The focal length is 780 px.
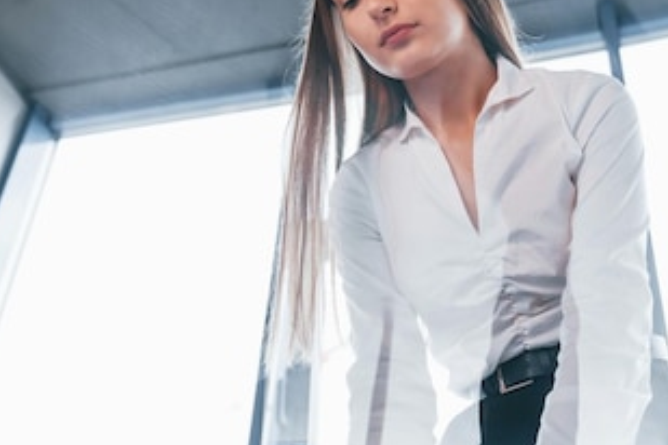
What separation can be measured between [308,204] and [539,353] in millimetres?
389

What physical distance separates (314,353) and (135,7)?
2.58 feet

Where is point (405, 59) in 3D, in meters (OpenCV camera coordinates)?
(0.08, -0.18, 0.88)

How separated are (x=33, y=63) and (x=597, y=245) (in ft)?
3.55

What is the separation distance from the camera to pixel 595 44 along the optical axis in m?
0.99

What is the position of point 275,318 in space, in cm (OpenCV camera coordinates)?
(-7, 12, 97)

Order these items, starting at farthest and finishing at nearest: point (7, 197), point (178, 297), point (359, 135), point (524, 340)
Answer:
point (7, 197)
point (178, 297)
point (359, 135)
point (524, 340)

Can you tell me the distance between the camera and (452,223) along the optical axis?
80 cm

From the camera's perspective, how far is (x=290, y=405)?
0.92 m

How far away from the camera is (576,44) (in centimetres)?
98

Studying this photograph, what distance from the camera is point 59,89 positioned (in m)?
1.40

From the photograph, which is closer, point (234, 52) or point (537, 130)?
point (537, 130)

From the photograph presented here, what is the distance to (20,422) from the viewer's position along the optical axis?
3.66ft

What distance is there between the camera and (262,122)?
3.93ft

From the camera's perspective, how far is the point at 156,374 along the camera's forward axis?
1089 millimetres

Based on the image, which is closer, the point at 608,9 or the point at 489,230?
the point at 489,230

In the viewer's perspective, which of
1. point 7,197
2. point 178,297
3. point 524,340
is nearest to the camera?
point 524,340

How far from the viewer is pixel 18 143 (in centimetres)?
138

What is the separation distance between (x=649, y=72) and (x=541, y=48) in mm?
161

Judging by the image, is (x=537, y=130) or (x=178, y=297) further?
(x=178, y=297)

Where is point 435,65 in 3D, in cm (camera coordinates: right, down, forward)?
(12, -18, 88)

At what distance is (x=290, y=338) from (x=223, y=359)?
0.13 m

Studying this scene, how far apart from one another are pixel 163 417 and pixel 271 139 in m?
0.42
